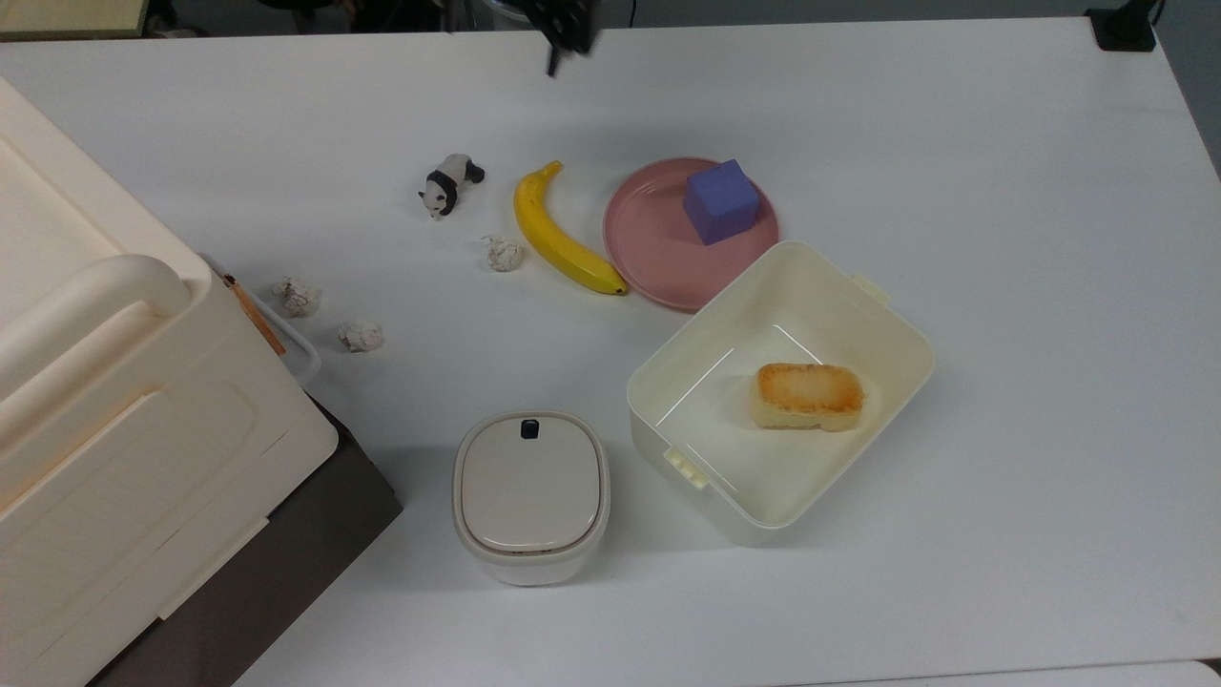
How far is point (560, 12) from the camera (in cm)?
65.8
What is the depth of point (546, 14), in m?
0.647
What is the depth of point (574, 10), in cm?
62.1
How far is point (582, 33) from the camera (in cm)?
64.0
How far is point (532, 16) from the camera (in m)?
0.636
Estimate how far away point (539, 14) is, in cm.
63.4
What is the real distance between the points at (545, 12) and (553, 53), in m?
0.034
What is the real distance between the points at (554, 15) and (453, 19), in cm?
9.6
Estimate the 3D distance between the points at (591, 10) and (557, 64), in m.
0.076
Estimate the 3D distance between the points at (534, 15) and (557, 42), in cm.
3.0
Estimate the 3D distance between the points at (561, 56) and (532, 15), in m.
0.051
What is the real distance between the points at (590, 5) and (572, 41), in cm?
5.0
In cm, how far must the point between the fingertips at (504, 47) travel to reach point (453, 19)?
4.6
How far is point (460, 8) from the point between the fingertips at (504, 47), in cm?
4.6
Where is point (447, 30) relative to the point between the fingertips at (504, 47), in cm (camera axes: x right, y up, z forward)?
-4.5, 1.1, -0.9
